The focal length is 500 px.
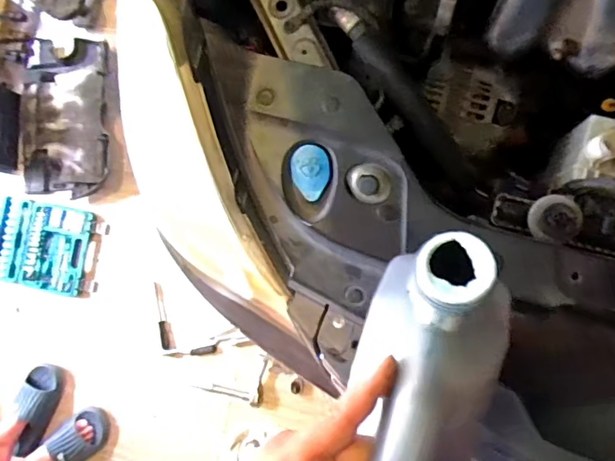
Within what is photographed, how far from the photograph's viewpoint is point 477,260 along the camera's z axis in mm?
284

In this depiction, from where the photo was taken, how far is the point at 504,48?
571 millimetres

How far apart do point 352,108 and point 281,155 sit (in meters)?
0.097

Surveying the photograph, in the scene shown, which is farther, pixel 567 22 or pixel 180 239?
pixel 180 239

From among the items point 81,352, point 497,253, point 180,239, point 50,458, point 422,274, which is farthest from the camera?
point 81,352

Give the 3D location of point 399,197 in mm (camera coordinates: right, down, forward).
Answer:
(102, -36, 557)

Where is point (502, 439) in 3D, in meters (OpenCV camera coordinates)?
(0.225, 0.242, 0.582)

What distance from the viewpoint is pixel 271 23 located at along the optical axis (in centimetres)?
60.6

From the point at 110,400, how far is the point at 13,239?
24.91 inches

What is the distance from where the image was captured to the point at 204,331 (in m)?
1.427

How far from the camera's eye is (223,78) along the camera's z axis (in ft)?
1.889

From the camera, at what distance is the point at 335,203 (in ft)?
1.885

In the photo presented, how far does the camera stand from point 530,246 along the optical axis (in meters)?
0.530

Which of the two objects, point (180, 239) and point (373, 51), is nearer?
point (373, 51)

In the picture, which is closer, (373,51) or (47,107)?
(373,51)

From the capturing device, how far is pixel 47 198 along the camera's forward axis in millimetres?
1608

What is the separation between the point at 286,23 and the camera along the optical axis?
0.582 metres

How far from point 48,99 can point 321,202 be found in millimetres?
1375

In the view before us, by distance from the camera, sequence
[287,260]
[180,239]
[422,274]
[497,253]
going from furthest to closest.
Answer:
[180,239], [287,260], [497,253], [422,274]

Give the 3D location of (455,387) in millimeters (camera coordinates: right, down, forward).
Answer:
(84, 90, 287)

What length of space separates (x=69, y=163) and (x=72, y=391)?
2.252 feet

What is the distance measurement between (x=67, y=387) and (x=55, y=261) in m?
0.387

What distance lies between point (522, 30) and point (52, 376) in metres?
1.527
